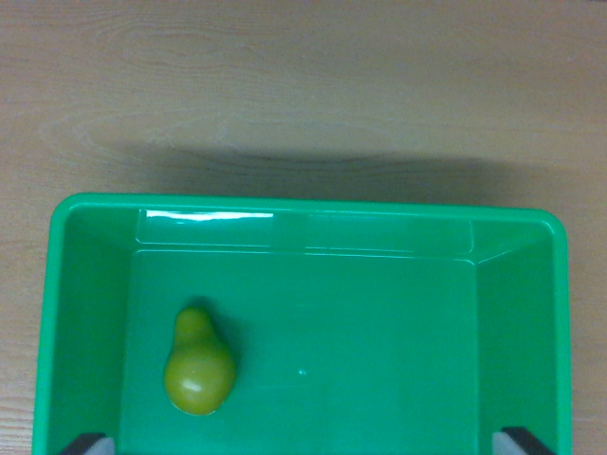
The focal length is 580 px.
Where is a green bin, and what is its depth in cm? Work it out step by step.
Location: (303, 204)
Opposite edges: (42, 324), (568, 324)
Apparent size = 568 - 42 = 526 px
Real size ~ 39.9 cm
Depth = focal length * real size / apparent size = 580 * 39.9 / 526 = 44.0 cm
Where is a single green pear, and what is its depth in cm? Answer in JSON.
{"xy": [199, 365], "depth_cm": 50.0}
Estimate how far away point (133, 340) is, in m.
0.559
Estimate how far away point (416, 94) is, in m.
0.601
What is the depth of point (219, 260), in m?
0.571
